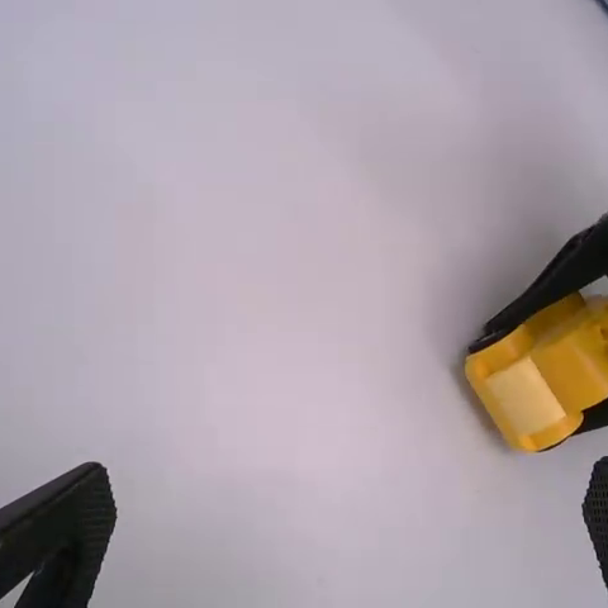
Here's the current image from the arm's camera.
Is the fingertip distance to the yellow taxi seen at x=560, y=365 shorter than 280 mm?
Yes.

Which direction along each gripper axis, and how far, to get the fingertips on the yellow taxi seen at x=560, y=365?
Right 94 mm, down 47 mm, forward 117 mm.

